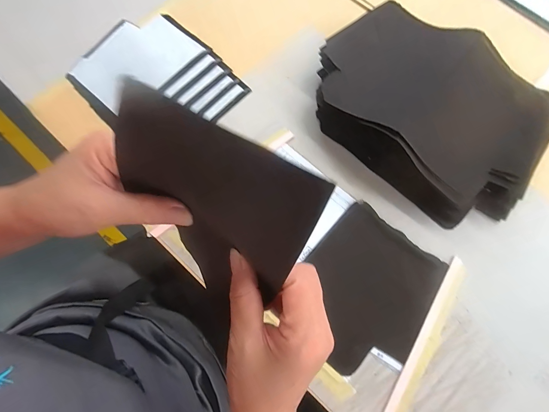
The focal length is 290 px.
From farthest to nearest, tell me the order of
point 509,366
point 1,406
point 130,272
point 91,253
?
point 91,253
point 130,272
point 509,366
point 1,406

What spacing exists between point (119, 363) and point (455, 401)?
352 mm

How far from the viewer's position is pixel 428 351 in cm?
31.5

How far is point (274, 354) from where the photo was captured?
0.18 m

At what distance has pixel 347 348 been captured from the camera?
317mm

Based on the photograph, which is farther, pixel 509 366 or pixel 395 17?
pixel 395 17

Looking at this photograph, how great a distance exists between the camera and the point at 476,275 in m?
0.34

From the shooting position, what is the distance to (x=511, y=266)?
0.34 meters

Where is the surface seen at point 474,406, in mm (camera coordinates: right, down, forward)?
(212, 212, 301)

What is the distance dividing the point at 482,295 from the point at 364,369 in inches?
6.42

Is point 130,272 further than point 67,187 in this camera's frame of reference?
Yes

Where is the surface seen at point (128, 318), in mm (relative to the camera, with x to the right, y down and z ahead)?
(-175, 136, 357)

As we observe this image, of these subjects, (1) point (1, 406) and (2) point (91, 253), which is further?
(2) point (91, 253)

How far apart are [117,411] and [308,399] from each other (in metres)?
0.33

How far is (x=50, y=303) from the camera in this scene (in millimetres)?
389

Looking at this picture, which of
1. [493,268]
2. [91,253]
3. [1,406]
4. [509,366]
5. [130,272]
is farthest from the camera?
[91,253]

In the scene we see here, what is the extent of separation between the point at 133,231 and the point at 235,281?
0.41 m

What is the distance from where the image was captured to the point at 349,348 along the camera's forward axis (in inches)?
12.48

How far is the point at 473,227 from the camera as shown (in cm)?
35.0

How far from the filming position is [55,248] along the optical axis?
0.47 meters

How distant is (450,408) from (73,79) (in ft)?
2.06

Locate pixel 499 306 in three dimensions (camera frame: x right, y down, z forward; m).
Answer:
(0.259, 0.116, 0.328)

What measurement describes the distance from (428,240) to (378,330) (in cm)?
12.3
